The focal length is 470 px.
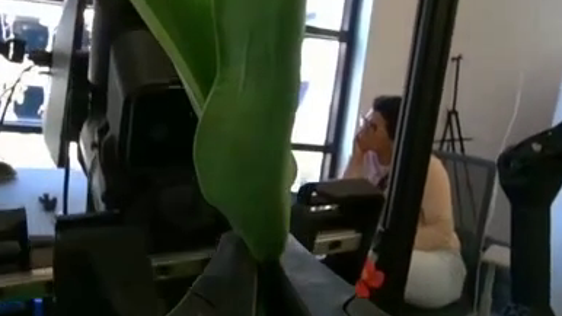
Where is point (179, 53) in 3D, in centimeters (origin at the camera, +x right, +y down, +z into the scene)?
(-2.2, -2.2, 9.8)

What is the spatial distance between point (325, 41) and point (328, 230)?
337.7cm

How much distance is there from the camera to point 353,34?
3422mm

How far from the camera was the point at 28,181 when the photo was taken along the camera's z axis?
41.77 inches

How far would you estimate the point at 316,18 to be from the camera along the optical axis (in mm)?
3399

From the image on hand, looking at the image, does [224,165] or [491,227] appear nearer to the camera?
[224,165]

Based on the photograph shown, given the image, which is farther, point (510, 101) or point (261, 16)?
point (510, 101)

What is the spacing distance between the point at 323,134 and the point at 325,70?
46.7 centimetres

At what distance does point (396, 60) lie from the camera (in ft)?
10.781

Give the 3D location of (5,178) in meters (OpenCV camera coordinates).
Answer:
(-0.661, 0.048, 1.054)

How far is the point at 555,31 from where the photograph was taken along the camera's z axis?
128.22 inches

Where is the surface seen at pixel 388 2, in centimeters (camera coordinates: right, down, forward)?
(68.1, -101.1, 319.6)

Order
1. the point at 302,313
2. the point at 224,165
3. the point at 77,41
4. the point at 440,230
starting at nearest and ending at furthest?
the point at 302,313 → the point at 224,165 → the point at 77,41 → the point at 440,230

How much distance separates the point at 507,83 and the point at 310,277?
3598mm

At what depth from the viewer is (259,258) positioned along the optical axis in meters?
0.089

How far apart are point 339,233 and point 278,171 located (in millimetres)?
116

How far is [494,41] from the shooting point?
10.736 ft

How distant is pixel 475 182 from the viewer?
192.8 cm

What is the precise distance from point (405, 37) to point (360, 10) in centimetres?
35.0

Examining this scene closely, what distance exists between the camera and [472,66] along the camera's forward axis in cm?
331.4

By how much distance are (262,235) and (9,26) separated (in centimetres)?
322.9

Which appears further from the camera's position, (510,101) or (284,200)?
(510,101)

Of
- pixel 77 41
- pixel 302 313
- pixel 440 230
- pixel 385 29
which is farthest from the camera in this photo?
pixel 385 29
